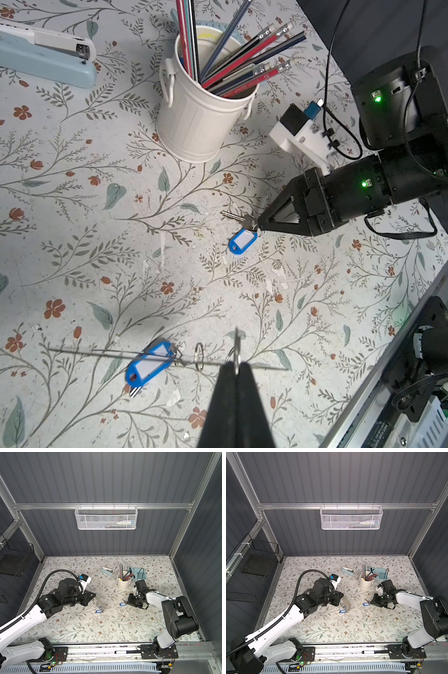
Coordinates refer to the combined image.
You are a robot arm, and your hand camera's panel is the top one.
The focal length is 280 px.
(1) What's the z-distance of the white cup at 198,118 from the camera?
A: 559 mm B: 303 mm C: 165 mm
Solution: B: 303 mm
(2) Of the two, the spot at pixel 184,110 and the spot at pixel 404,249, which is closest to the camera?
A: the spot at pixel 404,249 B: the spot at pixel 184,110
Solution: B: the spot at pixel 184,110
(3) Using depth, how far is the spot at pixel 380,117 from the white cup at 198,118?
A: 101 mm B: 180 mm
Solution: B: 180 mm
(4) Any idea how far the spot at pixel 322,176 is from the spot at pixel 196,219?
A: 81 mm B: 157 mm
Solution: B: 157 mm
